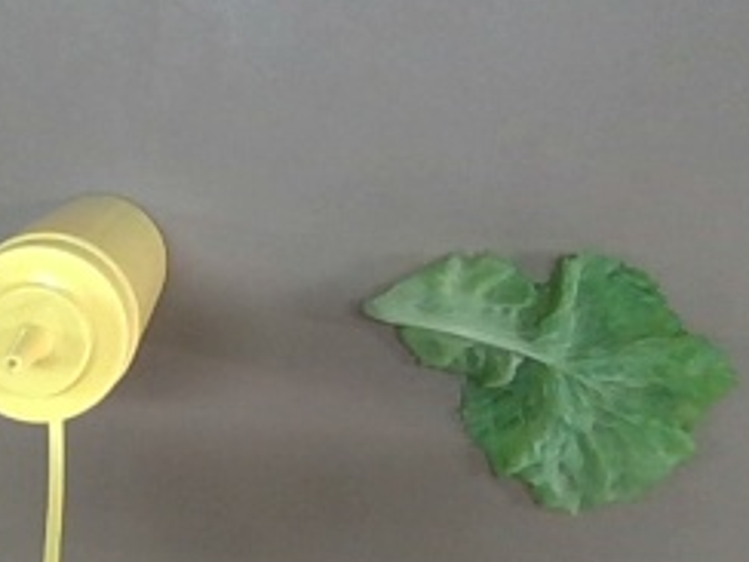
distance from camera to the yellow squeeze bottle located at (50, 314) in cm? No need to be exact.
That's 40 cm.

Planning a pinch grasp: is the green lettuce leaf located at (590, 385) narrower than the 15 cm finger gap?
yes

